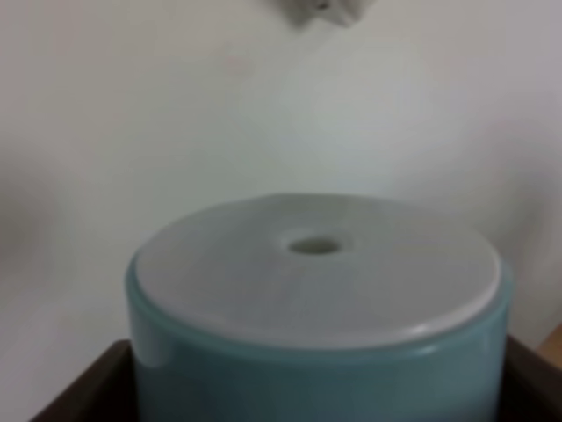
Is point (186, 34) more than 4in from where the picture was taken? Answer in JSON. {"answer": true}
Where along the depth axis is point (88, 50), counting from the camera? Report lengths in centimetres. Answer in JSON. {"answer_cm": 24}
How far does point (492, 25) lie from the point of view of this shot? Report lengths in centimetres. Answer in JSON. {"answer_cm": 32}
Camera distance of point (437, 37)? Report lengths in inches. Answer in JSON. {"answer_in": 12}
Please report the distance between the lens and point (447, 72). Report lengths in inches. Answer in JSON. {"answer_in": 13}
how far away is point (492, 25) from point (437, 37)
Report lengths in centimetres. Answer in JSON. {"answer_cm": 4}
